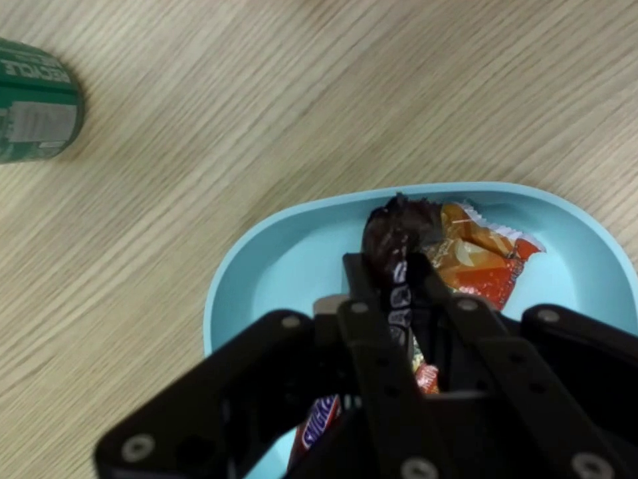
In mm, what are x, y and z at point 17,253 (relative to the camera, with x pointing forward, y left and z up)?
(262, 167, -8)

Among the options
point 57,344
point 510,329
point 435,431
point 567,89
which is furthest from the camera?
point 57,344

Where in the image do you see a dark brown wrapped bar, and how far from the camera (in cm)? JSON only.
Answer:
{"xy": [394, 229], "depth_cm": 15.5}

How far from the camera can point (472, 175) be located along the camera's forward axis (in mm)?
223

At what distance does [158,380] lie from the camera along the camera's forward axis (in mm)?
266

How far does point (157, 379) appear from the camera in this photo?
0.874 ft

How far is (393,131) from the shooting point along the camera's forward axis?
224mm

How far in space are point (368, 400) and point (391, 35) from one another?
0.584ft

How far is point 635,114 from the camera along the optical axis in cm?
21.0

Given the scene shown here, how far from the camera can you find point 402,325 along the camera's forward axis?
0.154 metres

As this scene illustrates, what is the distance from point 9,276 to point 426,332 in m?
0.239

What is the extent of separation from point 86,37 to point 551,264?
0.245 m

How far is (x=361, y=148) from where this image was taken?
0.227 meters

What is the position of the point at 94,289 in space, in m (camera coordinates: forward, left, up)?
(0.260, 0.123, -0.027)

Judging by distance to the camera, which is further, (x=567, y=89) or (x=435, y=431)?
(x=567, y=89)

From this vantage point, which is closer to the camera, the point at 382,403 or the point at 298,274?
the point at 382,403

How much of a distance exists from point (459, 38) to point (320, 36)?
0.061 meters

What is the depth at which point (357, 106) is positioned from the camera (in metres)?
0.224
